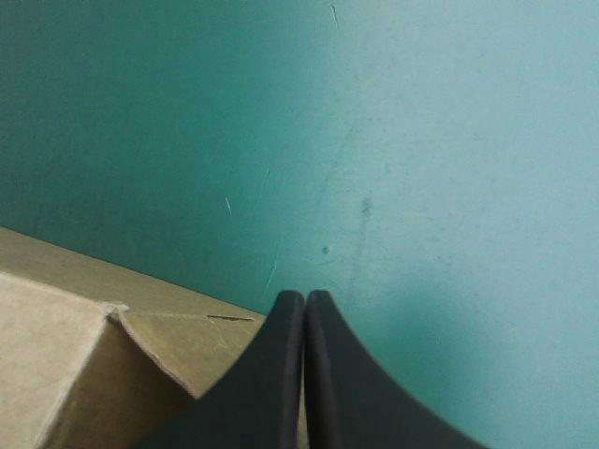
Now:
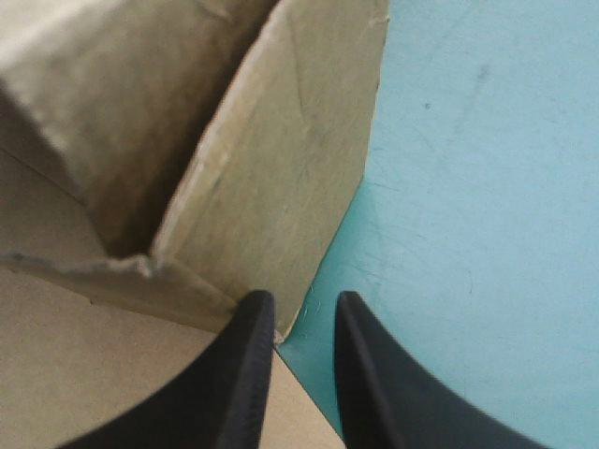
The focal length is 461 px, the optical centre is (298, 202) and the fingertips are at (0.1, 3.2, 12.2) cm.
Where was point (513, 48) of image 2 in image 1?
[387, 176]
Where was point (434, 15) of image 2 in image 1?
[313, 160]
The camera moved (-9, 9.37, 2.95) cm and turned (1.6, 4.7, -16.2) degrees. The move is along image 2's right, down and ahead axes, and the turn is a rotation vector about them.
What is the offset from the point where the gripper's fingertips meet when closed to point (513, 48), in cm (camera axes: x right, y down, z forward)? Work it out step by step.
Match in image 1: (387, 176)
Lens distortion: small
With the camera's turn undone = (387, 176) rotated by (-1.6, -4.7, 16.2) degrees = (351, 209)
Disparity in x = 351 - 513 = -162 px
Pixels from centre = 351 - 298 = 53 px
Depth = (focal length * move right - pixels from centre * move ahead) / disparity = (461 * (-9) - 53 * 2.95) / (-162) = (-4149 - 156.35) / (-162) = -4305.35 / (-162) = 26.6 cm
Right of the camera ≈ 12.2 cm
Down from the camera ≈ -8.8 cm
Offset = (right, down, depth) - fingertips = (12.2, -8.8, 26.6) - (0.1, 3.2, 12.2) = (12.1, -12.0, 14.4) cm
Would the fingertips close on that exact spot? no
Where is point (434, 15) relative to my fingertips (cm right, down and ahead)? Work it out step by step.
Match in image 1: (313, 160)
Lens distortion: small
With the camera's turn undone = (313, 160) rotated by (-1.6, -4.7, 16.2) degrees = (285, 173)
Disparity in y = 173 - 15 = 158 px
Pixels from centre = 173 - 202 = -29 px
Depth = (focal length * move down - pixels from centre * move ahead) / disparity = (461 * 9.37 - (-29) * 2.95) / 158 = (4319.57 - (-85.55)) / 158 = 4405.12 / 158 = 27.9 cm
Right of the camera = (x - centre x) * depth / focal length = (434 - 298) * 27.9 / 461 = 8.2 cm
Down from the camera = (y - centre y) * depth / focal length = (15 - 202) * 27.9 / 461 = -11.3 cm
Offset = (right, down, depth) - fingertips = (8.2, -11.3, 27.9) - (0.1, 3.2, 12.2) = (8.1, -14.5, 15.7) cm
Would the fingertips close on that exact spot? no
